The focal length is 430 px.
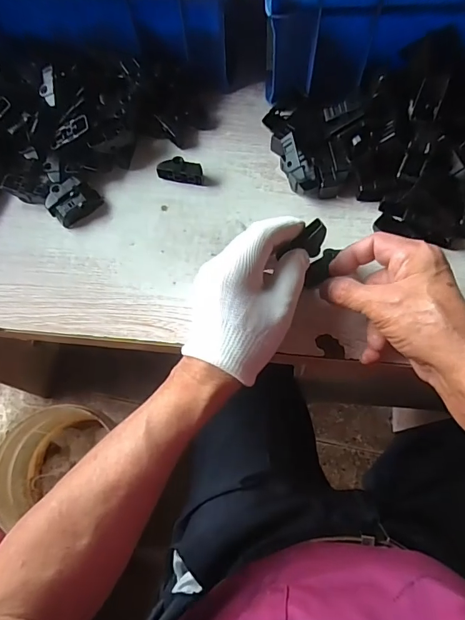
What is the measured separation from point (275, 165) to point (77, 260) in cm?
22.2

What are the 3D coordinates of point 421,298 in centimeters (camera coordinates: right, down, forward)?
(13.0, -0.8, 29.3)

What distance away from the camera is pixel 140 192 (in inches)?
17.06

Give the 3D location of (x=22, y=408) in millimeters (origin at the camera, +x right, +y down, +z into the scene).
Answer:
(-555, 260, 1124)

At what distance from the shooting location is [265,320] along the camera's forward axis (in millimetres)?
306

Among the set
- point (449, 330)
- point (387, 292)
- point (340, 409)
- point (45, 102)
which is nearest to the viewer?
point (449, 330)

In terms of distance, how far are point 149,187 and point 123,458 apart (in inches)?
10.43

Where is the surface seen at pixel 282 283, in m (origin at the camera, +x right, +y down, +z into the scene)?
(0.038, -0.020, 0.320)

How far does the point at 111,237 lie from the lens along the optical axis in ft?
1.366

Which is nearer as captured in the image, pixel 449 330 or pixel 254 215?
pixel 449 330

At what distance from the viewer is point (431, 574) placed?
306 mm

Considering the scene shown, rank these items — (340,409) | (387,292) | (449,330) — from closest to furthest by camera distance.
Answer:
(449,330) → (387,292) → (340,409)

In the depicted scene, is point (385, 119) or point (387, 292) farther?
point (385, 119)

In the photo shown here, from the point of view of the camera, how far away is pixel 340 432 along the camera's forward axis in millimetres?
1078

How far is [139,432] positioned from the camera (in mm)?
311

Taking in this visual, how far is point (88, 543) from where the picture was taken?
293 mm

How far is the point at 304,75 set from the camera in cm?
42.1

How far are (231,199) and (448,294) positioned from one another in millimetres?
224

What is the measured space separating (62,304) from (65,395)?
0.814 meters

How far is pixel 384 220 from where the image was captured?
1.282 ft

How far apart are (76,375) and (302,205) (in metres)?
0.905

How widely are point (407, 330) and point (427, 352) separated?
0.019 m
